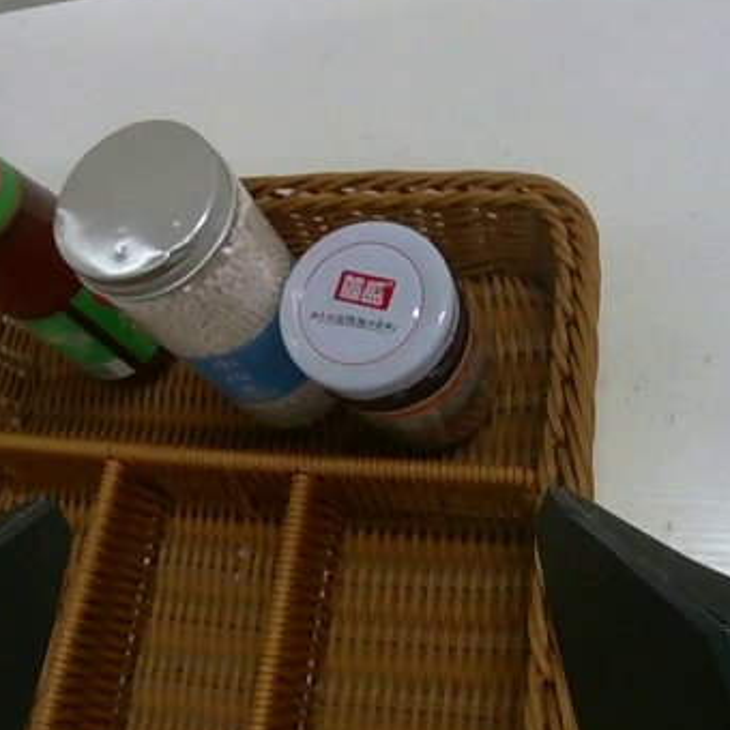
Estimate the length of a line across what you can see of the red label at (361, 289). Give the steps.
Physical size ≈ 1.9 cm
Opposite edges: (338, 284), (390, 296)
Size in pixels = √((390 - 338)² + (296 - 284)²) = 53 px
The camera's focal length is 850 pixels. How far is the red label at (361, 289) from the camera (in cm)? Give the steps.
Depth = focal length × physical size / size in pixels = 850 × 1.9 / 53 = 30.5 cm
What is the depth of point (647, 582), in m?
0.097
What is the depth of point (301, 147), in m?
0.458
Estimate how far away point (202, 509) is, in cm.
38.3
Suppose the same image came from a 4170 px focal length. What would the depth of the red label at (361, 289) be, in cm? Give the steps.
Depth = focal length × physical size / size in pixels = 4170 × 1.9 / 53 = 149.5 cm
